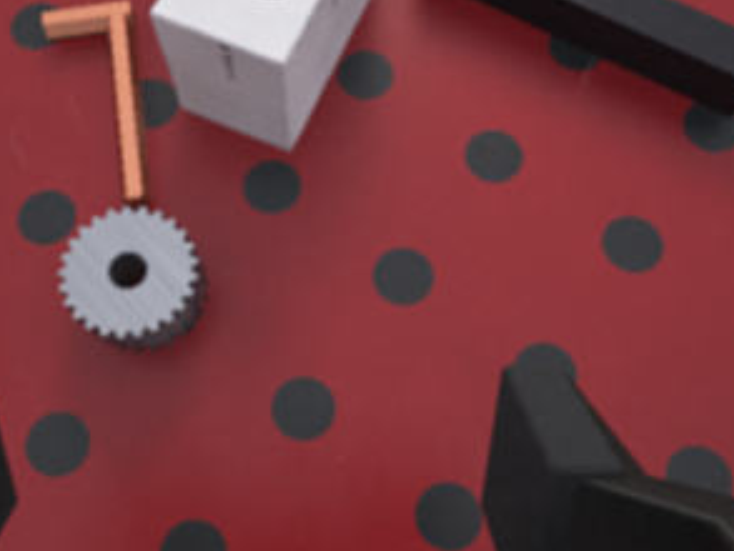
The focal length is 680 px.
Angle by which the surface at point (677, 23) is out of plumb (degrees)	90
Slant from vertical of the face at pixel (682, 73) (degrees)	0
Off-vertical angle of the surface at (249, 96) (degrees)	0
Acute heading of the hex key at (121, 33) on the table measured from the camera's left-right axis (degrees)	80
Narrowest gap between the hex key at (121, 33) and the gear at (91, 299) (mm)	7
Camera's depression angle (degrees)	70
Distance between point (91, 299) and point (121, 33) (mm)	82
